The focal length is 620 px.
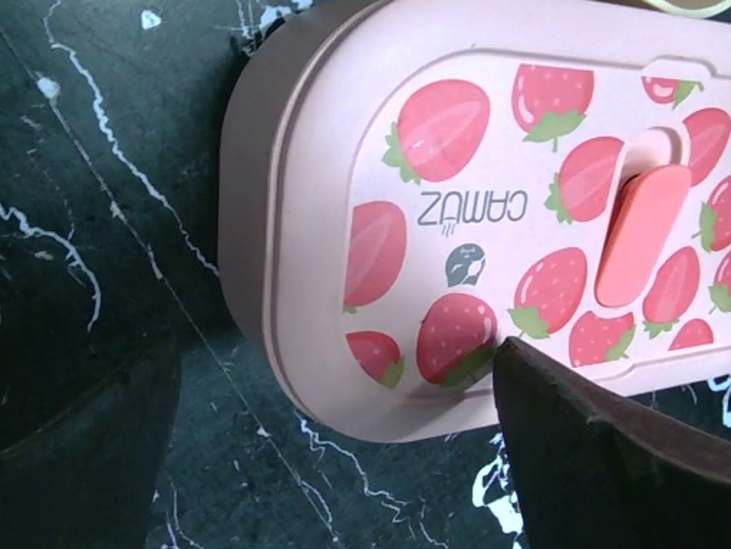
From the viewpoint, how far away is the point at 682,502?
0.224 ft

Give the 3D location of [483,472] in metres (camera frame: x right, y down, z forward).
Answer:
(0.047, 0.079, 0.250)

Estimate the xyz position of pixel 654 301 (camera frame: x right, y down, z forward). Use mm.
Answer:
(78, 7, 170)

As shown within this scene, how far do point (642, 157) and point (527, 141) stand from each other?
0.123ft

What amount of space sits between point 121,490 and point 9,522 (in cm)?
3.8

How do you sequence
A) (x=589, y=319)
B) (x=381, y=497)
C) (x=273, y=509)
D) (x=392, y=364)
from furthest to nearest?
(x=381, y=497) → (x=273, y=509) → (x=589, y=319) → (x=392, y=364)

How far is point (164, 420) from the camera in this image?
138 millimetres

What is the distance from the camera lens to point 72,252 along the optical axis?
0.144 meters

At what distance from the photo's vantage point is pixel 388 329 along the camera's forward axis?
0.130 meters

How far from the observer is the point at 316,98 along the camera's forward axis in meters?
0.110

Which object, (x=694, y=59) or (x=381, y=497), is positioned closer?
(x=694, y=59)

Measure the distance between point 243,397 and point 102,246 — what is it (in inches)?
2.41

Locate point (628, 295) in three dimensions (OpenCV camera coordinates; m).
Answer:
(0.068, 0.005, 0.163)

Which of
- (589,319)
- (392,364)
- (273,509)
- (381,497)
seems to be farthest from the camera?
(381,497)

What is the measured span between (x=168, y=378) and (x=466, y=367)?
68 millimetres

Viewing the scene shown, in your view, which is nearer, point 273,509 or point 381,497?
point 273,509

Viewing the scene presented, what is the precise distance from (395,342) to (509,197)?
1.55 inches

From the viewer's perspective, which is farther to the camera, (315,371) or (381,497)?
(381,497)

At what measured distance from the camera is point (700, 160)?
0.160 m

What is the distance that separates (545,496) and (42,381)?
0.119 metres

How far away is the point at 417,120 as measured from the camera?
11.8 cm

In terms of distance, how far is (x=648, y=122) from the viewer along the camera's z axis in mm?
146

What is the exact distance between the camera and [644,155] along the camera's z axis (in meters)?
0.150
